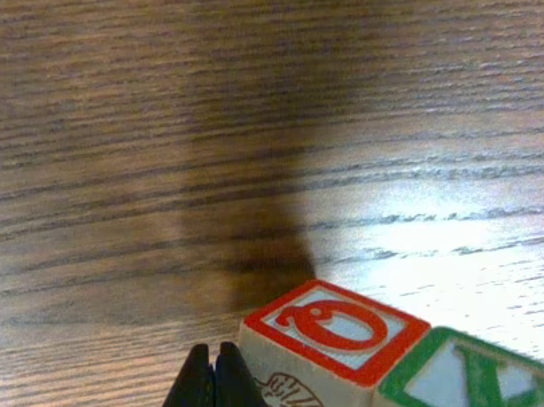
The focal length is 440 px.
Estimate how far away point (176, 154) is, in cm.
9.5
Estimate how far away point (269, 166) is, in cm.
10.0
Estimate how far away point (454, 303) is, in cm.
12.3
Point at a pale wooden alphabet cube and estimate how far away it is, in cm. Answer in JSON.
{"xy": [327, 339], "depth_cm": 8.6}
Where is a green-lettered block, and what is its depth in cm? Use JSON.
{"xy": [469, 398], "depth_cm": 7.0}
